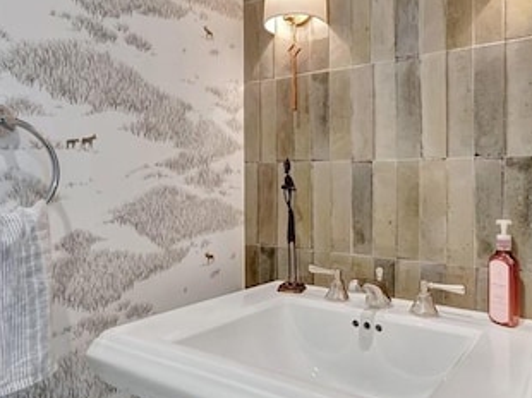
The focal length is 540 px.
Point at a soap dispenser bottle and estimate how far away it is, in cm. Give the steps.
Position in the image: (503, 280)
Endpoints: (501, 220), (505, 325)
Size in the image = √((505 − 501)² + (325 − 220)²) = 105 px
Physical size ≈ 17.9 cm
Distance = focal length × physical size / size in the image = 540 × 17.9 / 105 = 92.1 cm
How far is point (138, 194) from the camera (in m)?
1.10
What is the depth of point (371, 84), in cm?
111.3
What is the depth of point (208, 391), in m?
0.70
